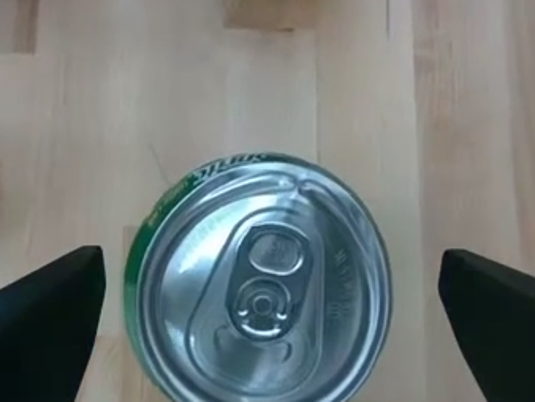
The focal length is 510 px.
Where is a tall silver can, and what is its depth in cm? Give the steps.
Position in the image: (260, 276)
Edges: (125, 294), (391, 294)
Size in pixels = 391 − 125 = 266 px
Physical size ≈ 5.6 cm
Depth = focal length × physical size ÷ size in pixels = 510 × 5.6 ÷ 266 = 10.7 cm
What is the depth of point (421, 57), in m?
0.24
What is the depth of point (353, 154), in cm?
23.4
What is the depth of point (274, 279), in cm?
10.3
